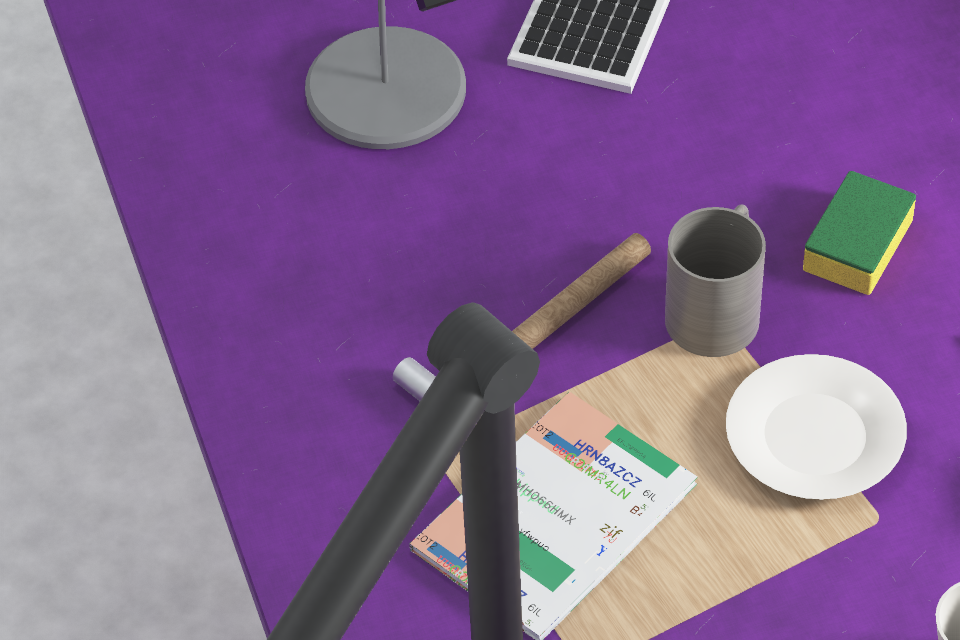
Find the depth of the plate. (Unit: m) Number only. 2.65
What is the longest dimension of the mug at 714,281, in m? Number only. 0.14
Depth estimate for the book, please. (Unit: m) Number only. 2.59
check: width of the sponge < 0.1 m? Write 1 for yes and 0 for no. 1
How much jaw opening does the mug at 714,281 require, in m? Number only. 0.09
